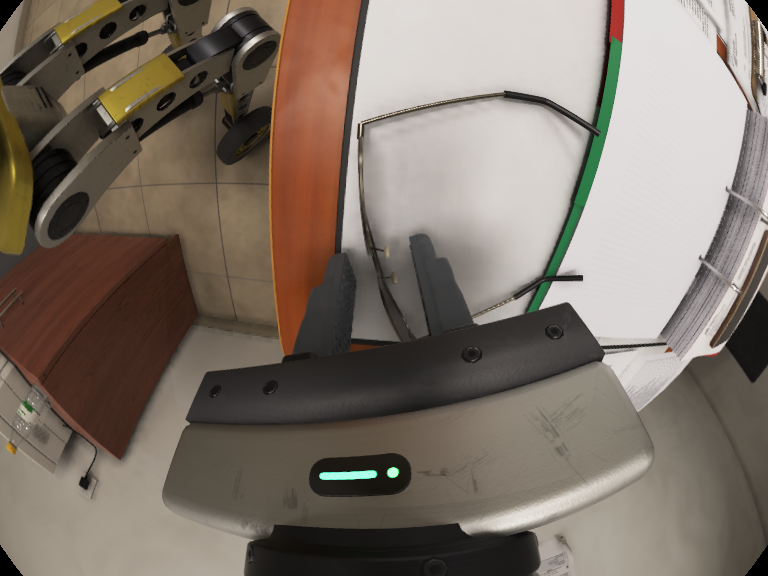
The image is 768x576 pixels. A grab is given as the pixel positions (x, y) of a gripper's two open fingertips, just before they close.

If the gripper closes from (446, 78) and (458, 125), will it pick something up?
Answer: Yes

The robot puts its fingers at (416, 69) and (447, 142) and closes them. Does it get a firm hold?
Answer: Yes

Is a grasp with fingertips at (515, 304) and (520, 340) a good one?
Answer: No

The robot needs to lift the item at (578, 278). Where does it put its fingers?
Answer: [[560, 259], [563, 288]]

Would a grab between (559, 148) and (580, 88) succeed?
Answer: Yes

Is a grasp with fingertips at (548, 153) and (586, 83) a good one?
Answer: Yes

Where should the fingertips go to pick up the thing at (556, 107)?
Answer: [[559, 136], [578, 98]]

